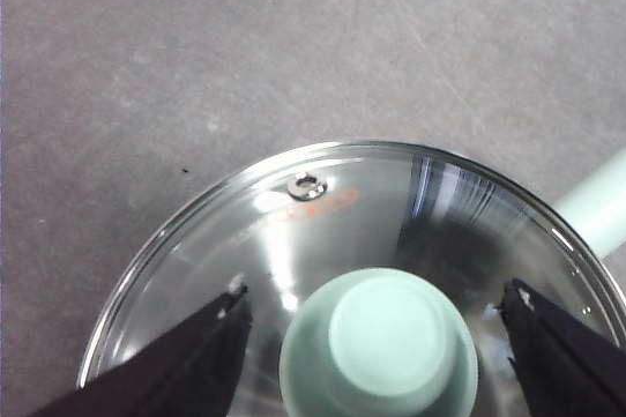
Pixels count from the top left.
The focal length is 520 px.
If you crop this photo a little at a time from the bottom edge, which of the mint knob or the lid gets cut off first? the mint knob
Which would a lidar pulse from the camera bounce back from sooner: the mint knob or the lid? the mint knob
